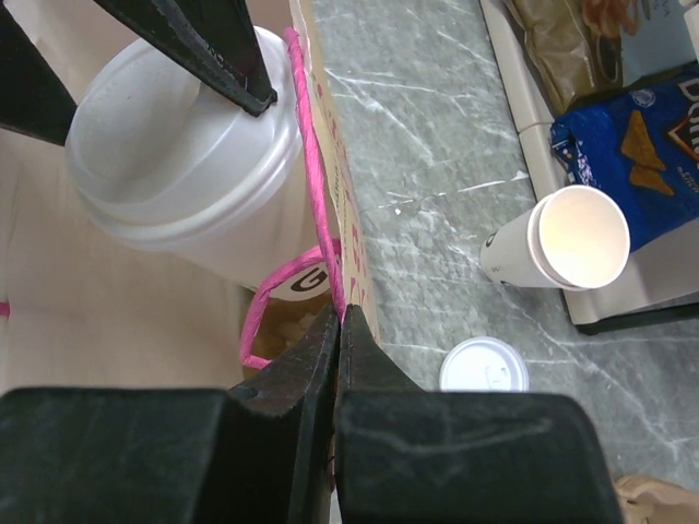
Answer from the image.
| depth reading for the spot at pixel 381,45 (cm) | 48.7 |
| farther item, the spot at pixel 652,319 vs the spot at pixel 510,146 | spot at pixel 510,146 |
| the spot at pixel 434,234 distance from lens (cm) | 46.5 |
